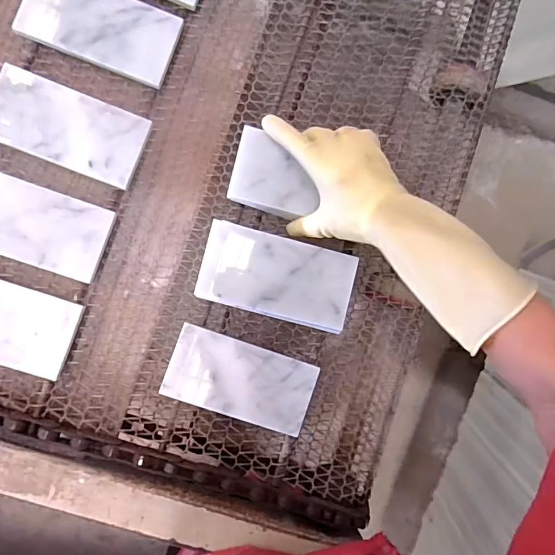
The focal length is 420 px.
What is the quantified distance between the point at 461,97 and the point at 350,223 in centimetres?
27.4

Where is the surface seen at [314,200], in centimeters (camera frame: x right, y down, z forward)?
(3.9, -8.0, 43.4)

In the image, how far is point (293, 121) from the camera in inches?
19.27

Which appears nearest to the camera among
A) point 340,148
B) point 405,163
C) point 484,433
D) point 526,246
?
point 340,148

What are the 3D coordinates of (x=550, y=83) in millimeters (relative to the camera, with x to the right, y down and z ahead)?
(1067, -758, 1632)

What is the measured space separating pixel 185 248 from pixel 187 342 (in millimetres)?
107

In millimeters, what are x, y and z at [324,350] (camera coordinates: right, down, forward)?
(54, 83, 481)

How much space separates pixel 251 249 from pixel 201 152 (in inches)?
5.60

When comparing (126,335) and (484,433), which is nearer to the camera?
(126,335)

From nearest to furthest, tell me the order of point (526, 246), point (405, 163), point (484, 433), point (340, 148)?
1. point (340, 148)
2. point (405, 163)
3. point (484, 433)
4. point (526, 246)

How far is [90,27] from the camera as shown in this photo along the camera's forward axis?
1.454ft

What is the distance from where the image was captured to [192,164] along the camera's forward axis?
1.571 ft

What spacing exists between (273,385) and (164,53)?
37.6 centimetres

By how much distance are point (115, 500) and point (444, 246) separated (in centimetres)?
40.9

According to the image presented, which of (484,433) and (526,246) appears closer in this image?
(484,433)

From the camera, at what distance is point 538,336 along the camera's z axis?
0.33m

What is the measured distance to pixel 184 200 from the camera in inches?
18.52

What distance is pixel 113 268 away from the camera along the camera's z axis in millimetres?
459

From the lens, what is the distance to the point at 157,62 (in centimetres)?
44.9

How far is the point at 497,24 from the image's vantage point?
552 mm

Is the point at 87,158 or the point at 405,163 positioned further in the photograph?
the point at 405,163

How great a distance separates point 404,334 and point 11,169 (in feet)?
1.57

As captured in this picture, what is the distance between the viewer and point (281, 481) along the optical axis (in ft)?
1.52
